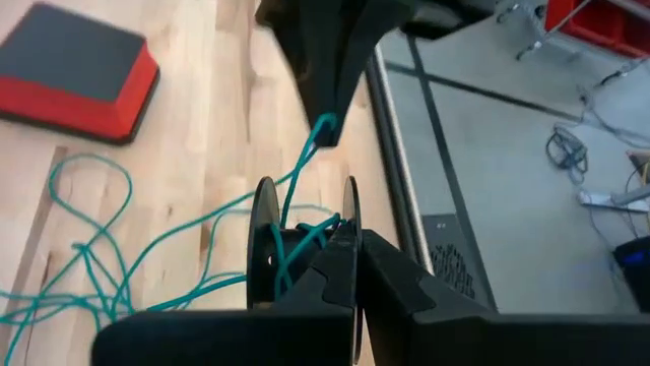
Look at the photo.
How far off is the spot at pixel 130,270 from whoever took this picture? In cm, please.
28.1cm

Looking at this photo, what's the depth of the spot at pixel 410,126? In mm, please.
1684mm

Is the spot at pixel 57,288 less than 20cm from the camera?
nope

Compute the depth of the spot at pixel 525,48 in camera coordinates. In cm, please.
260.6cm

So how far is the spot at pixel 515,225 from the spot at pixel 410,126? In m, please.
0.735m

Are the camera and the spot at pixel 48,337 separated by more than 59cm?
nope

